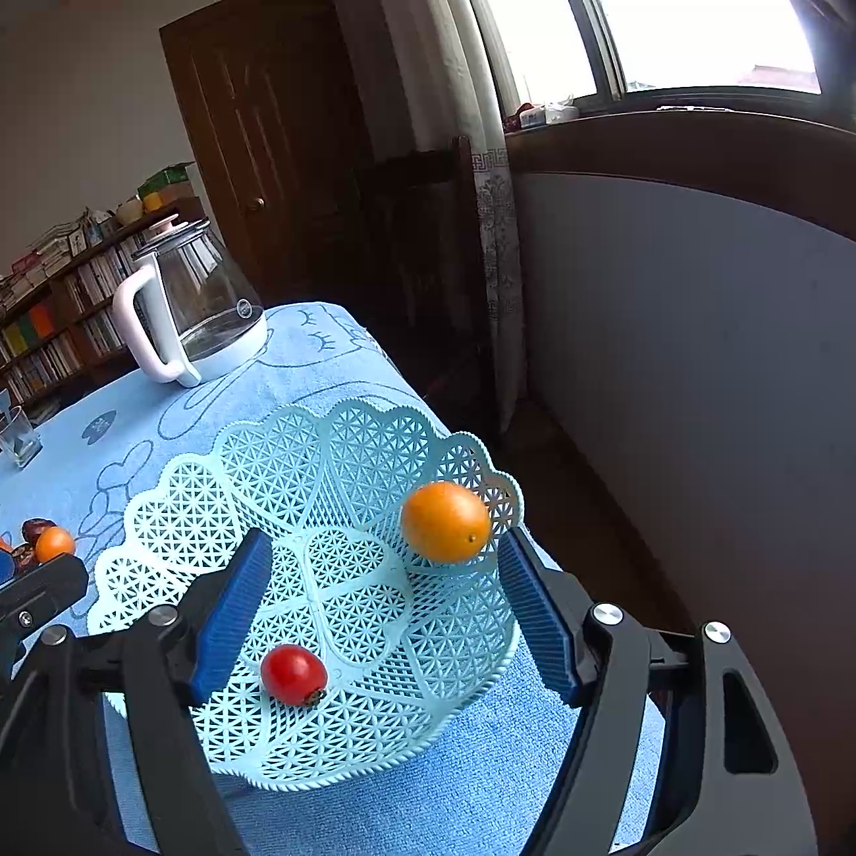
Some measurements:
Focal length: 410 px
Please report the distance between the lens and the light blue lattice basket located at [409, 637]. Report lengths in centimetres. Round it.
The camera is 17 cm from the light blue lattice basket located at [409, 637].

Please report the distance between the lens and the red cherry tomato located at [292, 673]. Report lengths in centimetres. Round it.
The camera is 15 cm from the red cherry tomato located at [292, 673].

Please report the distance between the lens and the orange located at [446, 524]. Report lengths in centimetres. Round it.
The camera is 16 cm from the orange located at [446, 524].

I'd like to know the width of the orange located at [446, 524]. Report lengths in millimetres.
Best guess: 40 mm.

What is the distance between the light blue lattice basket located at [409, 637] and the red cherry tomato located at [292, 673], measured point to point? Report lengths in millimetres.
The distance is about 58 mm.

